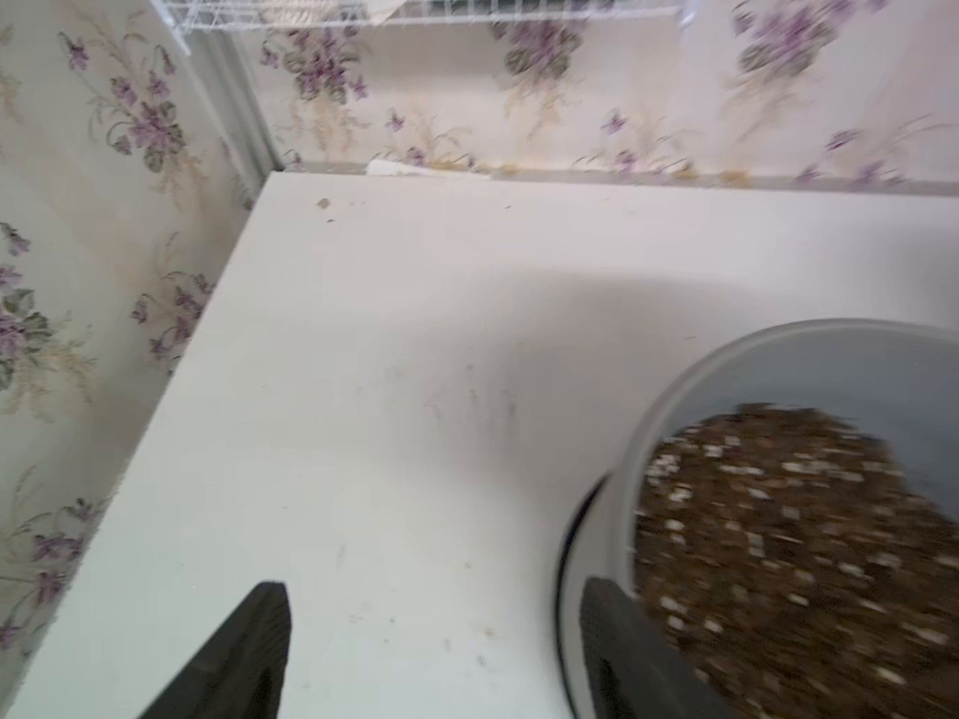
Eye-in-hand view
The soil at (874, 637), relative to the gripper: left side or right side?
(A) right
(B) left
A
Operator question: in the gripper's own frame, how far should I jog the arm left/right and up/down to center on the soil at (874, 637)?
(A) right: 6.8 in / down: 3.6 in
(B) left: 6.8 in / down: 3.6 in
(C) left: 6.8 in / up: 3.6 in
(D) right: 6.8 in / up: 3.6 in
A
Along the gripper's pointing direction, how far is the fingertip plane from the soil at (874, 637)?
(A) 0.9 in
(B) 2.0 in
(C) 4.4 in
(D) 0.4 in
B
